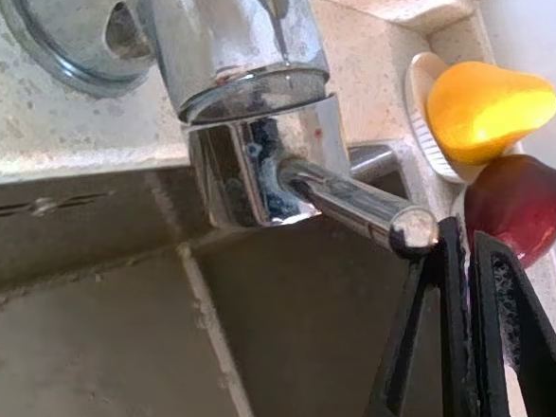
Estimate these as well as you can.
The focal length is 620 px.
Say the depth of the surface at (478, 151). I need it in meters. 0.464 meters
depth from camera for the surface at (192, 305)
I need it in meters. 0.525 meters
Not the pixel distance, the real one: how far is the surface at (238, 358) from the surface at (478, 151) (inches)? 10.6 inches
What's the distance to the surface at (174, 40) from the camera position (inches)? 8.4 inches
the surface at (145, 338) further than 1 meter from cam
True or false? false
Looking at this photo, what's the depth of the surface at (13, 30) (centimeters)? 22.3 centimeters
